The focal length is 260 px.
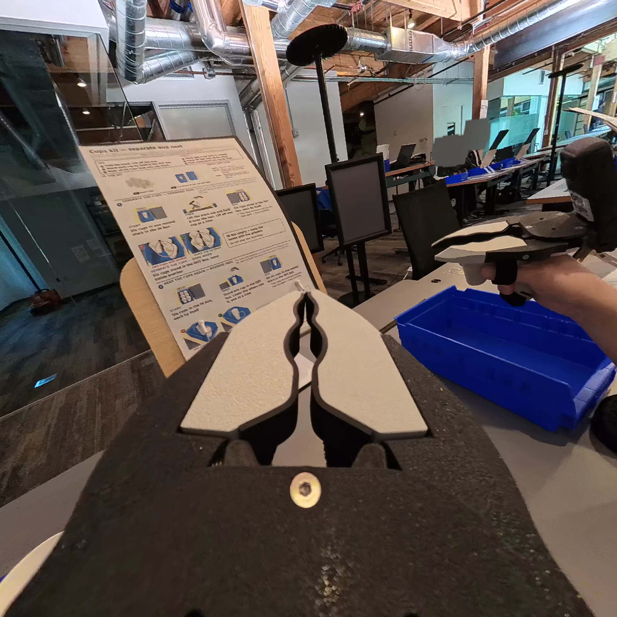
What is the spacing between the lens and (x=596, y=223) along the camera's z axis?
0.275 meters

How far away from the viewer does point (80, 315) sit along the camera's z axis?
440.4cm

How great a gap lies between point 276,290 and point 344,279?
2788mm

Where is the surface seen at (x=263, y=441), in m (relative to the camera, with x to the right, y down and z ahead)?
(-0.012, 0.035, 0.069)

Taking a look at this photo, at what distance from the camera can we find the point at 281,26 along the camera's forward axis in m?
2.741

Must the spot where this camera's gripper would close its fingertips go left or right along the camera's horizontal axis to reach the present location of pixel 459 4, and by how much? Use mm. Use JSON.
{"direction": "right", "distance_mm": 2402}

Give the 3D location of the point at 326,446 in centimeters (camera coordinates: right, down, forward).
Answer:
(2.8, 22.0, 41.3)

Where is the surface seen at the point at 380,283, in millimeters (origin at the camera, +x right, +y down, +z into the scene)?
(784, -268, 2826)

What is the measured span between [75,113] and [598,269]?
242.65 inches

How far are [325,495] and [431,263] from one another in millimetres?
1468

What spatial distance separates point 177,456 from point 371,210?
3.665 feet

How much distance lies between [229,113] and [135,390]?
3.763 metres

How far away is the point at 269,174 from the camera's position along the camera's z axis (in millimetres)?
4571

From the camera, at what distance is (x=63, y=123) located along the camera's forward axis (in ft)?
13.278

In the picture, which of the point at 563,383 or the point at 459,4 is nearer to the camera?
the point at 563,383

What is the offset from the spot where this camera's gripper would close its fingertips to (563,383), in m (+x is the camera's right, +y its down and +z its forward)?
(0.322, 0.102, 0.182)

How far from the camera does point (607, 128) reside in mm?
4503

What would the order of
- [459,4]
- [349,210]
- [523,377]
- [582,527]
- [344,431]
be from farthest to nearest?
[459,4] → [349,210] → [523,377] → [582,527] → [344,431]

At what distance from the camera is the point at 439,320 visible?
24.80 inches

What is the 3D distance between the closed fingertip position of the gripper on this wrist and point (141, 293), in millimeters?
362

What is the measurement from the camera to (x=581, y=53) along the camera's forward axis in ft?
16.178

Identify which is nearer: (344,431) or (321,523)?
(321,523)

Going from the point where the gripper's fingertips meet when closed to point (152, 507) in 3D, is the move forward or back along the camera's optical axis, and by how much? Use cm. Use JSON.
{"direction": "back", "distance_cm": 9.8}

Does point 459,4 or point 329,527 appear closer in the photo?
point 329,527

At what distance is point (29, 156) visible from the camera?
164.70 inches

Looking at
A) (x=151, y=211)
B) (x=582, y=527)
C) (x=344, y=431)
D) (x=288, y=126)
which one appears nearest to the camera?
(x=344, y=431)

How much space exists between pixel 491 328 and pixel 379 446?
652 mm
